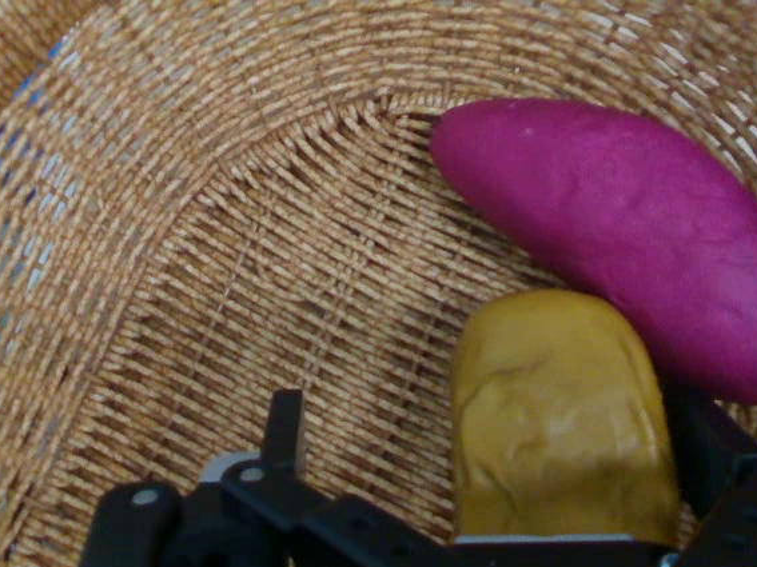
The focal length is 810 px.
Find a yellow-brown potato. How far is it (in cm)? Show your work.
Pixel: (561, 415)
Endpoints: (453, 418), (665, 418)
Apparent span = 665 - 453 = 212 px
Physical span ~ 4.4 cm
Distance = focal length * physical span / apparent span = 810 * 4.4 / 212 = 16.8 cm
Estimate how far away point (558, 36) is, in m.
0.234
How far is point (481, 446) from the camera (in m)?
0.174
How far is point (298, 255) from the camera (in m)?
0.248
